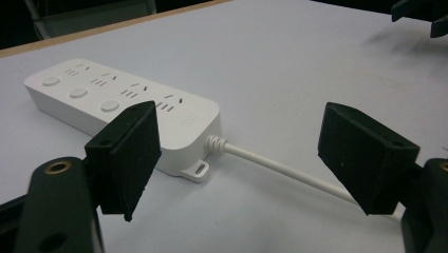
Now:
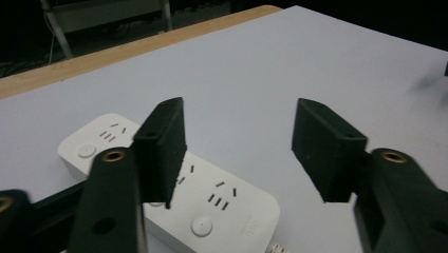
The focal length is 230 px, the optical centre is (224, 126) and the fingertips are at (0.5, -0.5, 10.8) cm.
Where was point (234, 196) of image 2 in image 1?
[179, 103]
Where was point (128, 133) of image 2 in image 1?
[91, 69]
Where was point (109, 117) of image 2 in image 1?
[75, 61]
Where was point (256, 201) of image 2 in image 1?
[199, 105]
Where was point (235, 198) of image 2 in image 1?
[180, 104]
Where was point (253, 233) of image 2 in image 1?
[192, 123]
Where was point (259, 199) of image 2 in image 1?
[202, 104]
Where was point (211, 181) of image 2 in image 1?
[161, 95]
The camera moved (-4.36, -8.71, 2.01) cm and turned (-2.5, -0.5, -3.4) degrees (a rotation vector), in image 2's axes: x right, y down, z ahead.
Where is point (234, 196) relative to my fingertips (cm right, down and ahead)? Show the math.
In image 1: (179, 103)
Lens distortion: small
With the camera's turn undone = (179, 103) rotated by (2.5, 0.5, 3.4) degrees = (183, 90)
Parallax in y = 90 - 196 = -106 px
Pixels from centre = 90 - 126 = -36 px
Depth = (focal length * move down - pixels from centre * move ahead) / parallax = (230 * (-8.71) - (-36) * 2.01) / (-106) = (-2003.3 - (-72.36)) / (-106) = -1930.94 / (-106) = 18.2 cm
Right of the camera = (x - centre x) * depth / focal length = (234 - 224) * 18.2 / 230 = 0.8 cm
Down from the camera = (y - centre y) * depth / focal length = (196 - 126) * 18.2 / 230 = 5.5 cm
Offset = (right, down, depth) - fingertips = (0.8, 5.5, 18.2) - (0.5, -0.5, 10.8) = (0.3, 6.0, 7.4) cm
Is that point where the fingertips would close? no
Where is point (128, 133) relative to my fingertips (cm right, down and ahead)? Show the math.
In image 1: (91, 69)
Lens distortion: small
With the camera's turn undone = (91, 69) rotated by (2.5, 0.5, 3.4) degrees = (96, 51)
Parallax in y = 51 - 133 = -82 px
Pixels from centre = 51 - 126 = -75 px
Depth = (focal length * move down - pixels from centre * move ahead) / parallax = (230 * (-8.71) - (-75) * 2.01) / (-82) = (-2003.3 - (-150.75)) / (-82) = -1852.55 / (-82) = 22.6 cm
Right of the camera = (x - centre x) * depth / focal length = (128 - 224) * 22.6 / 230 = -9.4 cm
Down from the camera = (y - centre y) * depth / focal length = (133 - 126) * 22.6 / 230 = 0.7 cm
Offset = (right, down, depth) - fingertips = (-9.4, 0.7, 22.6) - (0.5, -0.5, 10.8) = (-9.9, 1.2, 11.8) cm
Is that point where the fingertips would close? no
